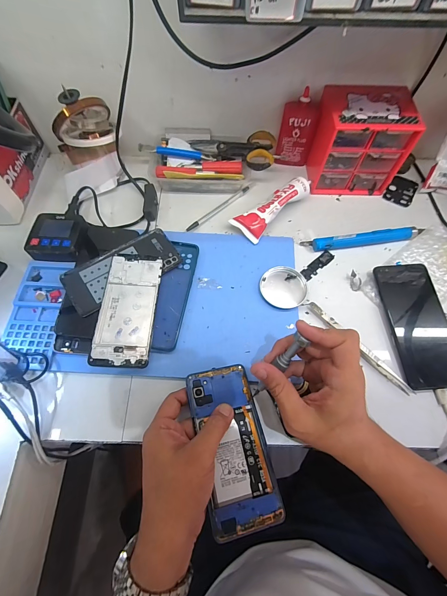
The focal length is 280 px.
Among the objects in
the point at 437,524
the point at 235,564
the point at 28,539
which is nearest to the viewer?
the point at 437,524

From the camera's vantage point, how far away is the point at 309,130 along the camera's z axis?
459mm

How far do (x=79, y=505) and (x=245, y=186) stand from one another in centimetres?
109.2

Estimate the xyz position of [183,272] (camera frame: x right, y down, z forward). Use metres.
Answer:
(-0.058, -0.037, 0.408)

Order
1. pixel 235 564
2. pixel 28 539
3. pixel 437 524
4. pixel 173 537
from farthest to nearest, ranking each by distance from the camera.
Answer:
1. pixel 235 564
2. pixel 28 539
3. pixel 437 524
4. pixel 173 537

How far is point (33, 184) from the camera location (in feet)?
1.580

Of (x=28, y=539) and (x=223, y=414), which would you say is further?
(x=28, y=539)

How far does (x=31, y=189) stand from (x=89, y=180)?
0.354ft

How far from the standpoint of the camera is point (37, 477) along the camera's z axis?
34.4 centimetres

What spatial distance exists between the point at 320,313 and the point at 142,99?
17.13 inches

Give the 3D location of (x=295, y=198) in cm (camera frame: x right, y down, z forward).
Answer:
(11.4, -15.7, 44.4)

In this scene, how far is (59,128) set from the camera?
0.416m

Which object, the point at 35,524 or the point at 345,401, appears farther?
the point at 35,524

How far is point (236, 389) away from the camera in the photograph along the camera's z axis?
1.082 ft

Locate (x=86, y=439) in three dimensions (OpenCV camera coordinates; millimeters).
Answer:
(-156, 161, 321)

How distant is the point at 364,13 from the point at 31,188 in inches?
20.16

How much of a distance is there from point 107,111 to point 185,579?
1.934ft

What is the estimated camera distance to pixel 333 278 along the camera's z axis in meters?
0.416

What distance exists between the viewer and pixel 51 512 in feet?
1.237

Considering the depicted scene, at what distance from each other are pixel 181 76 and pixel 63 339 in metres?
0.419

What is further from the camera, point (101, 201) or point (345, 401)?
point (101, 201)

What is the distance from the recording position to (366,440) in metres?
0.266

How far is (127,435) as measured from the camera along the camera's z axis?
1.067ft
